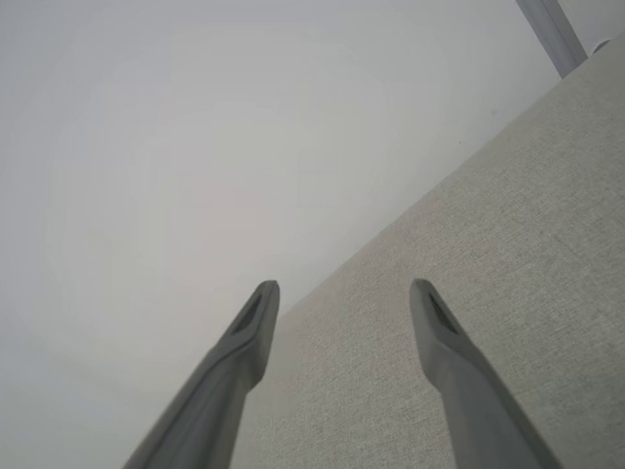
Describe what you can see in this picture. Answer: Two grey gripper fingers reach over a mostly bare, speckled surface beside a plain pale wall, with a grey post at the top right.
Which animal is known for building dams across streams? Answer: Beavers are known for building dams across streams.
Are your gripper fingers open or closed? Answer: Open
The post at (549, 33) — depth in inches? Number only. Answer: 17.4
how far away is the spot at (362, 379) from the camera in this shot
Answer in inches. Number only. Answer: 10.7
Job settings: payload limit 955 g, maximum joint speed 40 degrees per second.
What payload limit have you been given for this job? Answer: The payload limit is 955 g.
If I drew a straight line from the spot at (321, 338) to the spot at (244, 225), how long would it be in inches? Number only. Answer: 12.0
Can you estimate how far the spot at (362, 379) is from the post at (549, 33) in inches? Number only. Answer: 21.8
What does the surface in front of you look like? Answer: Speckled, greyish-beige and flat
